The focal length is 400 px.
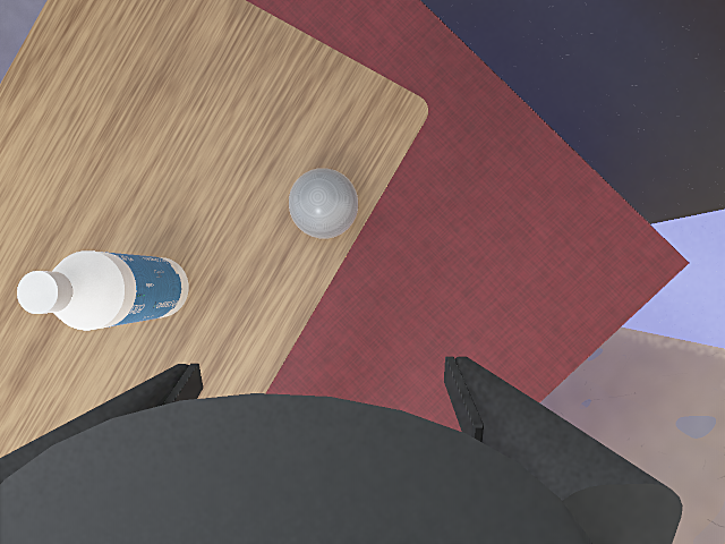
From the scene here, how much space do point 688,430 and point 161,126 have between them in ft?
2.17

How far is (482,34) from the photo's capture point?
554mm

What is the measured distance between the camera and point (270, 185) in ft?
1.39

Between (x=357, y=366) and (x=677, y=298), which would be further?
(x=677, y=298)

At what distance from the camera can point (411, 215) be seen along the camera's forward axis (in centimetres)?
41.5

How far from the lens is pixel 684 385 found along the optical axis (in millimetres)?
492

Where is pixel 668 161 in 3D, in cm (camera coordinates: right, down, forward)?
(35.5, -12.8, 46.4)

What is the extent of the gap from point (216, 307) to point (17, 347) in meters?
0.23

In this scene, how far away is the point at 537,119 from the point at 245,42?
1.039 feet

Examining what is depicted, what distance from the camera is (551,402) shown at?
0.69 m

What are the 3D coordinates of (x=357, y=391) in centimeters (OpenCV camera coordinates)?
(-0.5, 12.4, 41.6)

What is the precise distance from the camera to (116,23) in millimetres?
436

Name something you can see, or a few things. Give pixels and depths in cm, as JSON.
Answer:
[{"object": "ball", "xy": [323, 203], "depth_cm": 35.2}, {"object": "bottle", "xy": [105, 289], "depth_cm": 31.2}]

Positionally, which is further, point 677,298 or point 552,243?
point 677,298

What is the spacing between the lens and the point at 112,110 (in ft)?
1.43

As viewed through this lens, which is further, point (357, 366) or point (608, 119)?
point (608, 119)

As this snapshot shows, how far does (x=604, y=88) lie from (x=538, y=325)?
0.937 feet

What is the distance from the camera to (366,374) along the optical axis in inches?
16.36
